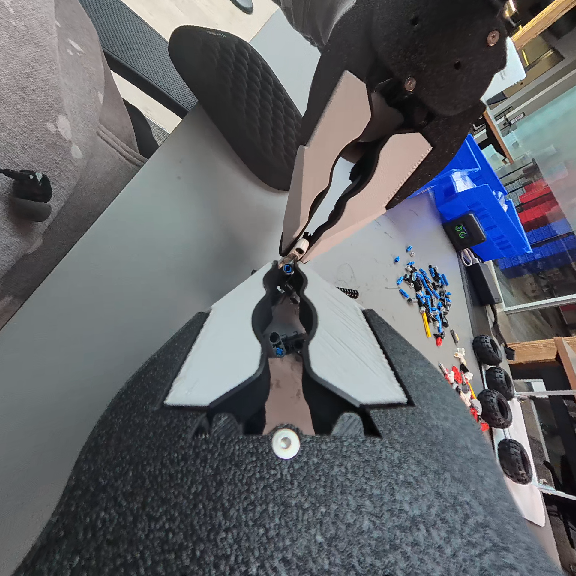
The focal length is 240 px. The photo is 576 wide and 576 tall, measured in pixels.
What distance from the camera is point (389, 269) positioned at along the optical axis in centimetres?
35.8

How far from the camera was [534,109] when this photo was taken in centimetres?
453.2

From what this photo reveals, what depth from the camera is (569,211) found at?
3490 millimetres

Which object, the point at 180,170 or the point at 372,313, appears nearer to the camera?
the point at 372,313

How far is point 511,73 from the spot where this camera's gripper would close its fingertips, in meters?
4.93

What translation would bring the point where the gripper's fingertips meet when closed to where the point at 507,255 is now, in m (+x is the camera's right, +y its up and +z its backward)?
(0.598, 0.074, -0.506)

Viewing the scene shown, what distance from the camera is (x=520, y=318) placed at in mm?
3640

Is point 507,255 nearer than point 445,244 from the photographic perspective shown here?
No

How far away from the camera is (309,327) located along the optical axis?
0.11m

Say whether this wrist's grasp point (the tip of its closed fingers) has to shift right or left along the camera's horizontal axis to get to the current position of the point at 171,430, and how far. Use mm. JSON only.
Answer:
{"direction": "left", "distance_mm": 28}

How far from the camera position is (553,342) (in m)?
1.96

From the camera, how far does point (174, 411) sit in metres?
0.06

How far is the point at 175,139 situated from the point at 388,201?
7.11 inches

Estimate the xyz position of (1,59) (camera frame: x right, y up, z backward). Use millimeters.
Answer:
(-114, 91, -97)

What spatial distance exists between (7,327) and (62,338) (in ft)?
0.07

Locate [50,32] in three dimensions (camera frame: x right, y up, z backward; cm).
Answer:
(-11.3, 12.1, -11.5)

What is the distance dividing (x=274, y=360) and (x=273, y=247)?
105mm

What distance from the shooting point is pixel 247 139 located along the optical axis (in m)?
0.23

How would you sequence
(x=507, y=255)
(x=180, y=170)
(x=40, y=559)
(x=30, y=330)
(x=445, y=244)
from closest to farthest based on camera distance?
(x=40, y=559), (x=30, y=330), (x=180, y=170), (x=445, y=244), (x=507, y=255)

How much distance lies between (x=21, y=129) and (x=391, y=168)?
7.12 inches

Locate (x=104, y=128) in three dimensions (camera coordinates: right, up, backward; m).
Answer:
(-0.131, 0.114, -0.173)

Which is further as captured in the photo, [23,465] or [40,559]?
[23,465]

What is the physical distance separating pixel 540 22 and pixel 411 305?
588.2cm

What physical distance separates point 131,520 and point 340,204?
15.7 centimetres

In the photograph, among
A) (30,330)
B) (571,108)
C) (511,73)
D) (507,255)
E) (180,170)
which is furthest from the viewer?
(571,108)

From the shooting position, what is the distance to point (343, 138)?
13.6 centimetres

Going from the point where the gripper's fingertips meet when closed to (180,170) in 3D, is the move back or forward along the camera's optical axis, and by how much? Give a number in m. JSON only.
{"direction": "forward", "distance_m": 0.044}
